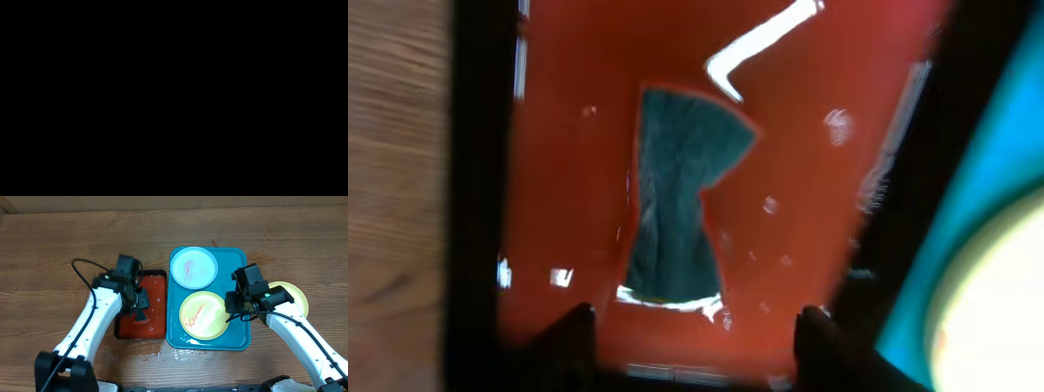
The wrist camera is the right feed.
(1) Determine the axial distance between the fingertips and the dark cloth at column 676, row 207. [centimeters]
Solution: 6.0
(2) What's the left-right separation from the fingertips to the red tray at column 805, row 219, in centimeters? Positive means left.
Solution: -5.4
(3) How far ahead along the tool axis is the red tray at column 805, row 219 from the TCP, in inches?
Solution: 3.2
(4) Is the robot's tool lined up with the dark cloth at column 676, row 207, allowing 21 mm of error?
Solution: yep
